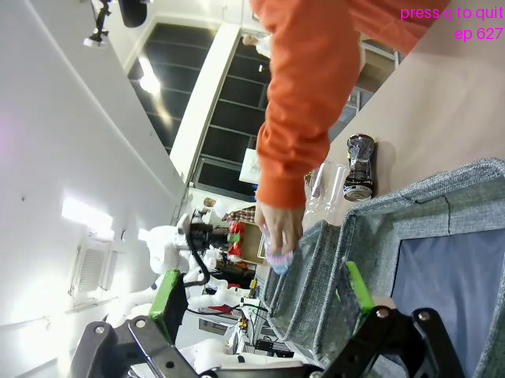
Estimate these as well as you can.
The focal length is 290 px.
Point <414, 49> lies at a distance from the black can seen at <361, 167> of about 24.9 cm.
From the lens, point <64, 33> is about 154.5 cm away.
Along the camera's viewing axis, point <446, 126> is 30.7 cm out.
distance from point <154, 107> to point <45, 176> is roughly 365.1 cm
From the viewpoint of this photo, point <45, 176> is 182.2 cm away.
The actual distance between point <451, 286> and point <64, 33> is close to 243.7 cm.
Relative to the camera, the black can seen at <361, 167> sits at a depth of 51.6 cm.
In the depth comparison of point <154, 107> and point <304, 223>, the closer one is point <304, 223>.
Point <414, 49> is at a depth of 41.3 cm.
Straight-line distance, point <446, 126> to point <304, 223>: 71.9 cm.
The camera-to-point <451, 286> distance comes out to 23.3 cm.
